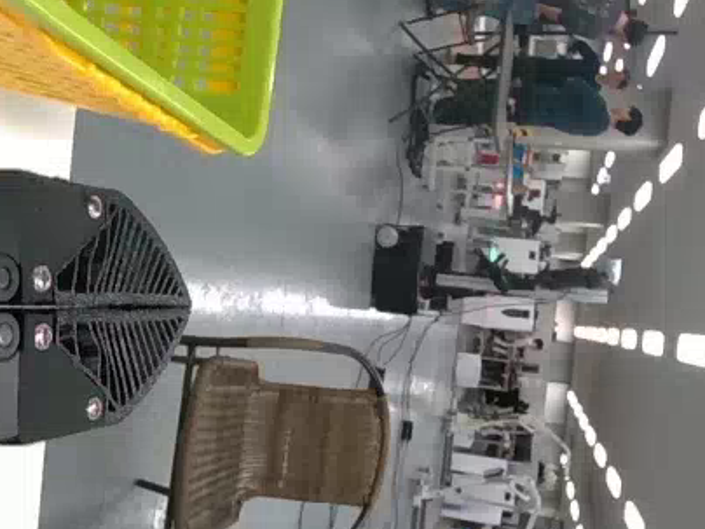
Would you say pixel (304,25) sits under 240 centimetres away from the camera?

no

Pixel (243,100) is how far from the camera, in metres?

0.480 metres

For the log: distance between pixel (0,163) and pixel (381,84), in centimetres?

402.8 centimetres

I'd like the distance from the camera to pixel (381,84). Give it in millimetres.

4395 millimetres

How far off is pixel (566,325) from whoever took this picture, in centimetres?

922.9 centimetres

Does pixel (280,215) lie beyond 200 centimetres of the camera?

yes

